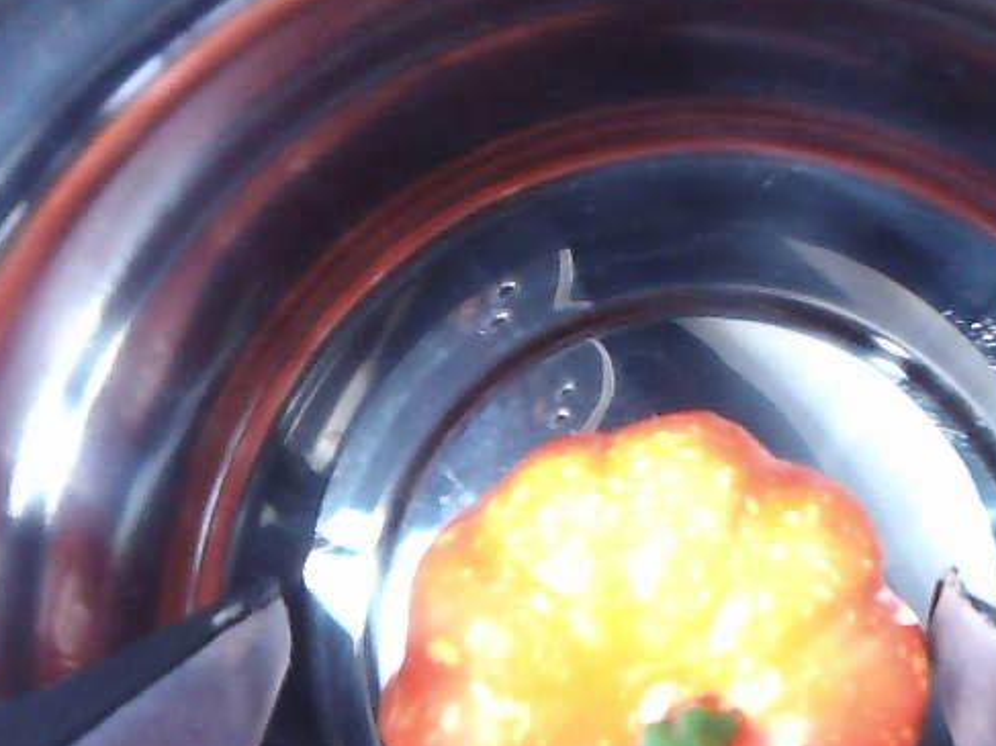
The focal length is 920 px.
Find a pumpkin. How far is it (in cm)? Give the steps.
Location: (657, 655)
Endpoints: (401, 665), (927, 665)
Size in the image = 927 − 401 = 526 px
Physical size ≈ 6.9 cm
Distance from the camera = focal length × physical size ÷ size in the image = 920 × 6.9 ÷ 526 = 12.1 cm
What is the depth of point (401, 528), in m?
0.184
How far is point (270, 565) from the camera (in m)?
0.162
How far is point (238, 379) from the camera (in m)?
0.146
